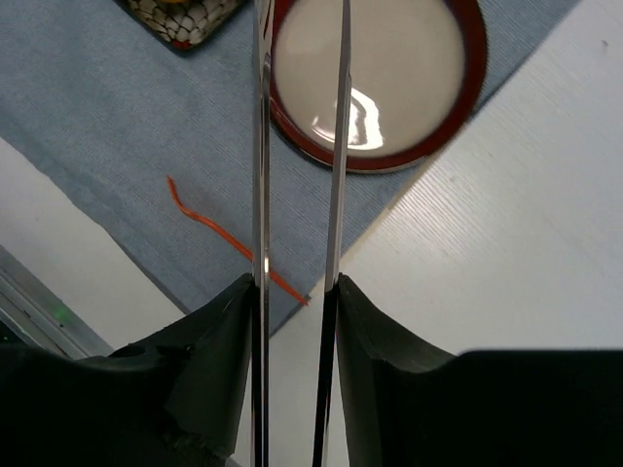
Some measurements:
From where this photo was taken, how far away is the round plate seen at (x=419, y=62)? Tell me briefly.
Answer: 33.9 cm, roughly.
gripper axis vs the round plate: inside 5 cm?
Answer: No
